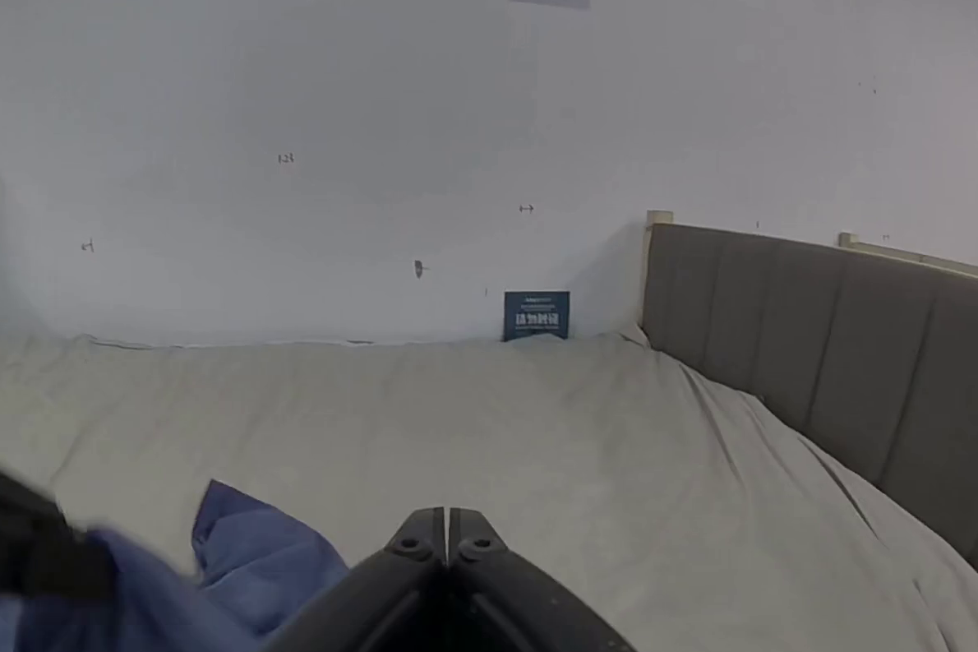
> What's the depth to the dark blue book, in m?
About 1.231 m from the camera.
